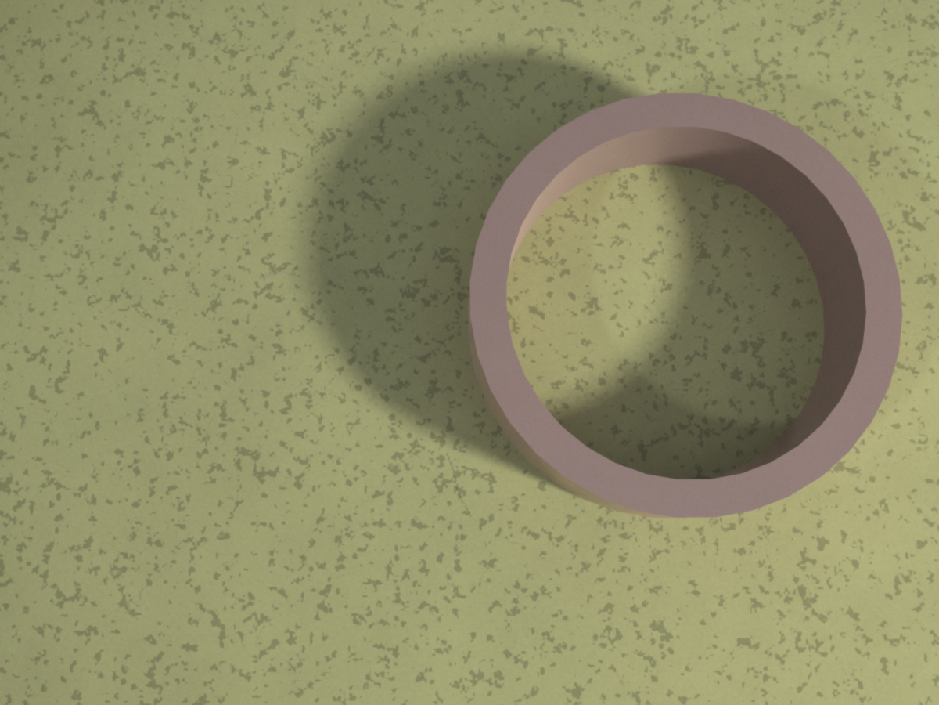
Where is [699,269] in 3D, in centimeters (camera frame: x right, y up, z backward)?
(5.4, 1.9, -23.8)

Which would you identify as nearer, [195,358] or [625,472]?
[625,472]

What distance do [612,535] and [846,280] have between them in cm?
7.6

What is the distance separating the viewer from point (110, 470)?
8.99 inches

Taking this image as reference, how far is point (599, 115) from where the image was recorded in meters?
0.219

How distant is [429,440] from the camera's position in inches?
9.09

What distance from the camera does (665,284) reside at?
0.238 metres

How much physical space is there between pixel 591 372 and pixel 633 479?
0.116 ft

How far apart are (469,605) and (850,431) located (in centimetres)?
9.0

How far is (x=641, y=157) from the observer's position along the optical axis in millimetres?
236

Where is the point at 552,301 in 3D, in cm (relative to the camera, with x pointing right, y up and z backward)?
(1.9, 1.2, -23.7)

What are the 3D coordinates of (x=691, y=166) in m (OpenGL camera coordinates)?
(0.053, 0.044, -0.241)

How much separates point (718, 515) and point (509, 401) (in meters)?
0.048

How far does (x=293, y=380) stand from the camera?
232 millimetres

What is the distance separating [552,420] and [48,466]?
11.5cm

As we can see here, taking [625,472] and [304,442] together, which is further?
[304,442]

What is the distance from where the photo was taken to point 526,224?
8.86 inches

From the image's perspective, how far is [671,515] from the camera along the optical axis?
0.673 feet

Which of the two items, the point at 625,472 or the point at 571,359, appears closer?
the point at 625,472

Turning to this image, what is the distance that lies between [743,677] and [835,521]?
4.1cm

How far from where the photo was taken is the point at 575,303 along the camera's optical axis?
237 mm
